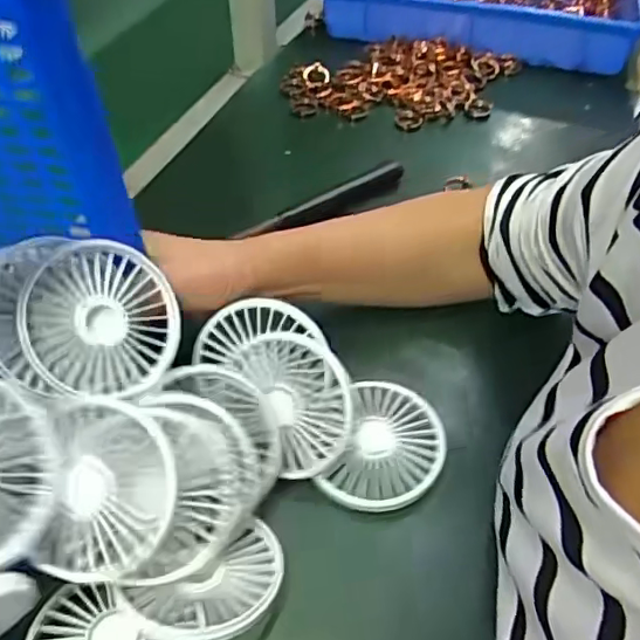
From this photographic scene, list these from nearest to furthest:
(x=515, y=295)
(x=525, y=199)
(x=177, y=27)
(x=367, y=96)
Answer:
(x=525, y=199), (x=515, y=295), (x=367, y=96), (x=177, y=27)

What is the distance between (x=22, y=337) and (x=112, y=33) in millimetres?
872

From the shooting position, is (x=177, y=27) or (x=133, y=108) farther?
(x=133, y=108)

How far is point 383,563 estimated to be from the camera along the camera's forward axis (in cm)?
38.5

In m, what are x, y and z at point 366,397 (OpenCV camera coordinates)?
(0.031, 0.051, 0.433)

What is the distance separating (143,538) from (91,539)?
26 millimetres

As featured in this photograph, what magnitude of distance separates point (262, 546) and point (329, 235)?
0.205 meters

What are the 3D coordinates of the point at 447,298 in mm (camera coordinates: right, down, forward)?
(95, -15, 487)

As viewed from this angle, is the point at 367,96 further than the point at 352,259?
Yes

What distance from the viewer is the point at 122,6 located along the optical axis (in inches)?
39.87

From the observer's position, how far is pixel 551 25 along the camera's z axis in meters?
0.741

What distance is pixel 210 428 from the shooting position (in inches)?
13.78

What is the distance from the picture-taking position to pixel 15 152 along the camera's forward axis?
1.141 feet

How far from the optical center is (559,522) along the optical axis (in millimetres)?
275

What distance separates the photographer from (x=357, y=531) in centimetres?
39.3

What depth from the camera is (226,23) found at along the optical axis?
100.7 cm

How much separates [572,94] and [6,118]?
0.607 metres

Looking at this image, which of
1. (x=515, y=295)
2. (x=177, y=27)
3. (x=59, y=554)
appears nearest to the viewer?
(x=59, y=554)

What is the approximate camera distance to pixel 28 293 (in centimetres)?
34.4

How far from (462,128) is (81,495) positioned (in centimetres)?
52.6

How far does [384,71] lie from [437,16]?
0.300 ft

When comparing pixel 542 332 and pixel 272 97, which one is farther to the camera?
pixel 272 97

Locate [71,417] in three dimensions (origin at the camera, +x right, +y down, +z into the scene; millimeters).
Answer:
(-123, 48, 325)
